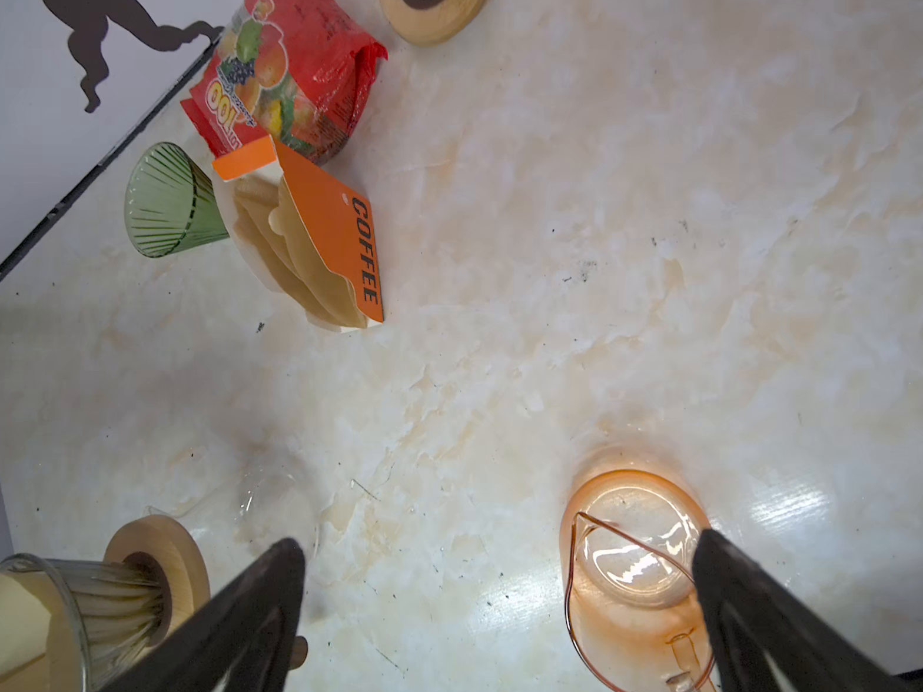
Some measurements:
1. Suppose the whole red snack packet at x=287, y=80 were carried across to the other side of the gripper. Would the gripper then be to the right of it, as the camera sees it? Return JSON.
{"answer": "no"}
2. If the arm picks up the whole red snack packet at x=287, y=80 and sets it down on the tape roll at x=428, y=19, is its sideways motion in the image rightward? Return JSON.
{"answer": "yes"}
3. If a plate must go to the right of both the tape roll and the wooden disc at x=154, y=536 in the image, which one must it go beside, the wooden disc or the tape roll? Return JSON.
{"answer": "the tape roll"}
4. If the next step is backing off from the wooden disc, which way, right or left in the camera image, should the gripper head? Return JSON.
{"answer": "right"}
